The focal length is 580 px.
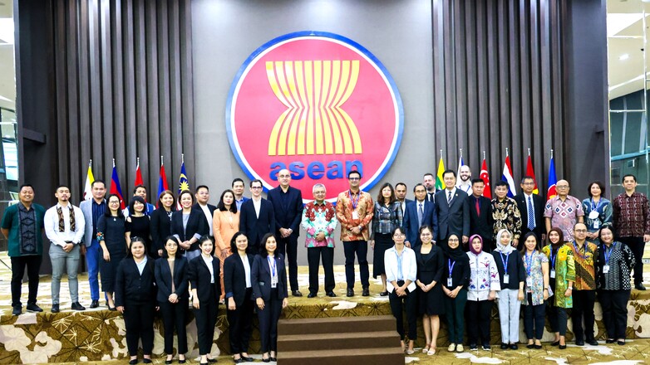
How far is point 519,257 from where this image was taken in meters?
5.33

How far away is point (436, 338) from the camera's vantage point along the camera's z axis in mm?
5328

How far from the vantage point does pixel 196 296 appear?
4.99 m

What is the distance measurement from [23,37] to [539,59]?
23.0 feet

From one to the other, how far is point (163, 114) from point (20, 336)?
150 inches

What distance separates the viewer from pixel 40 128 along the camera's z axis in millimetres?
7934

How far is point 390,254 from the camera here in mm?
5266

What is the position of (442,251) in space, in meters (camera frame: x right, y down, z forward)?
(1.06, 0.63, 5.25)

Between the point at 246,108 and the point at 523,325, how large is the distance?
4642 mm

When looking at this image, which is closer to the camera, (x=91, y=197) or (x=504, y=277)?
(x=504, y=277)

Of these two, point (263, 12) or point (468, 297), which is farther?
point (263, 12)

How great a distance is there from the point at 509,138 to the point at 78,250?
5796 mm

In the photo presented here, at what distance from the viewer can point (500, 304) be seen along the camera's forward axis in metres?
5.35

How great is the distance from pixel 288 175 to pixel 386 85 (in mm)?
3070

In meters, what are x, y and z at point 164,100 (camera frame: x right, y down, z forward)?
(-2.23, -1.14, 8.12)

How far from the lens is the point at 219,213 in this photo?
5.36 m

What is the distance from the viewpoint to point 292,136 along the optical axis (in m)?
8.12

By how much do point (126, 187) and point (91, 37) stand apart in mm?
2122

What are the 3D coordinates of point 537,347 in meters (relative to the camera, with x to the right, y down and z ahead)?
(1.95, 1.51, 5.34)

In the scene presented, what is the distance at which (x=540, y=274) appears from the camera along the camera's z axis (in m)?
5.32

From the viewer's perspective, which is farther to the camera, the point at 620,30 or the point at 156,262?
the point at 620,30
